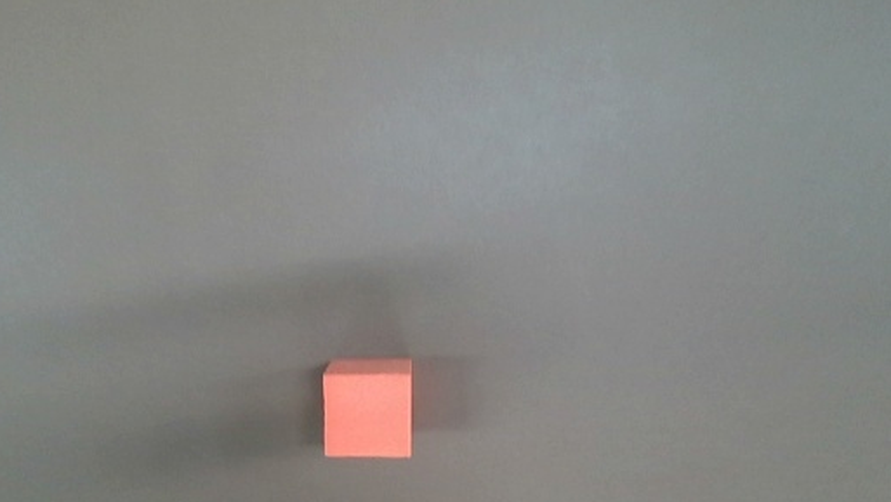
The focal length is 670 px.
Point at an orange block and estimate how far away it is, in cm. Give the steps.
Position in the image: (367, 391)
Edges: (367, 360), (367, 455)
Span in the image = 455 - 360 = 95 px
Physical span ≈ 7.0 cm
Depth = focal length · physical span / span in the image = 670 · 7.0 / 95 = 49.4 cm
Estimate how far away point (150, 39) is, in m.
0.479
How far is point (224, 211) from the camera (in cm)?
50.5
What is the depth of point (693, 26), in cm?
48.0
